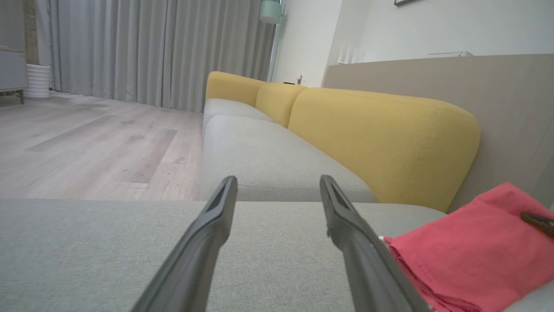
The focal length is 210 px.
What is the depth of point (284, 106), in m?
1.745
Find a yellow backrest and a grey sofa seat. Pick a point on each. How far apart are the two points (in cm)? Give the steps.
Yellow backrest: pixel (403, 139), depth ~ 71.2 cm
Grey sofa seat: pixel (254, 151), depth ~ 75.9 cm
Difference in the image plane ~ 51.1 cm
Depth difference = 75.9 - 71.2 = 4.7 cm
Total distance = sqrt(difference in the image plane**2 + depth difference**2) = sqrt(51.1**2 + 4.7**2) = 51.3 cm
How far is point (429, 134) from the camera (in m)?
0.657
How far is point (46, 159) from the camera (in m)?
1.078
